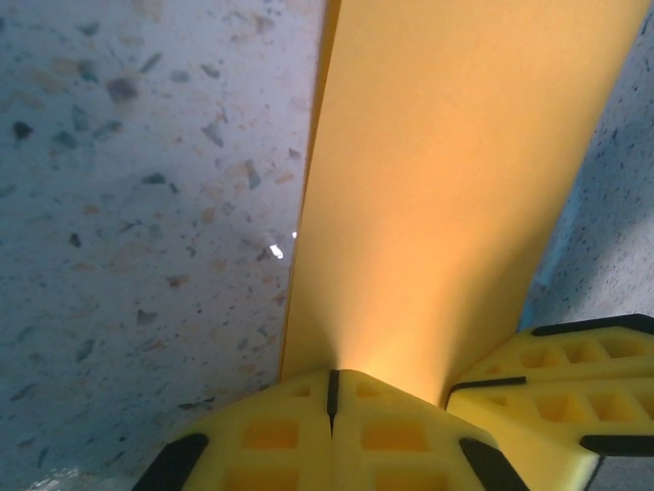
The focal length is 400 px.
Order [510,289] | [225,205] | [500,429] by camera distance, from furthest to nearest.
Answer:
[510,289] → [500,429] → [225,205]

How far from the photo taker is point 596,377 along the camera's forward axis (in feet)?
0.36

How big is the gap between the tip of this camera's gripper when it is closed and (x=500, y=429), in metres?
0.05

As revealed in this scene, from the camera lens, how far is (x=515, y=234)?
0.12m

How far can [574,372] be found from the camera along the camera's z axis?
11.3 centimetres

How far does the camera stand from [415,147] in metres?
0.08

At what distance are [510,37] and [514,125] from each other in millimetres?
21

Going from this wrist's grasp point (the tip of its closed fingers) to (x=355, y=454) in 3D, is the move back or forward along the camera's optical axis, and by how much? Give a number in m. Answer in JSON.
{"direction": "back", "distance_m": 0.035}

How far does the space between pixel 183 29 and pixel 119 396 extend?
2.19 inches

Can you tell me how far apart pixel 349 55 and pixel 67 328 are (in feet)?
0.19

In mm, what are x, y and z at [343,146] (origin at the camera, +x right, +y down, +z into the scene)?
(3, -17, 71)

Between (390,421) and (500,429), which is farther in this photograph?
(500,429)

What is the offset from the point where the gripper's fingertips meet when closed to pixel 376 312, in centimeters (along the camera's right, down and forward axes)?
(1.0, -1.8, 0.0)

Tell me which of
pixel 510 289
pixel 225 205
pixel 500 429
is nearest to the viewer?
pixel 225 205

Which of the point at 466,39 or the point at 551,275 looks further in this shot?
the point at 551,275

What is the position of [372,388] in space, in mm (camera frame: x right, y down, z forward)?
(9, 29, 80)

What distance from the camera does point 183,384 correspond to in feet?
0.23

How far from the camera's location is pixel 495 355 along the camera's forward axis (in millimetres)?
131

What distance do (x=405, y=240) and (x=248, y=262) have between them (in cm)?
3.8

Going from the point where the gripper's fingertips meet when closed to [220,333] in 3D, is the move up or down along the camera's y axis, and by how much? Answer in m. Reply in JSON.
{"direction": "up", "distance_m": 0.018}

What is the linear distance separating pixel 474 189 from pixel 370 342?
0.04 m

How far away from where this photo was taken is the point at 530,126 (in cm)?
10.2

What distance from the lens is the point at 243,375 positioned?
78mm

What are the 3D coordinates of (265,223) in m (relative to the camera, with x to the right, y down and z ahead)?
(-0.010, -0.004, 0.067)

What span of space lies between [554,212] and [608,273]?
0.283 ft

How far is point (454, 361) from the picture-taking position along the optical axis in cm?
12.5

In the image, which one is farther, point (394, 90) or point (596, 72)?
point (596, 72)
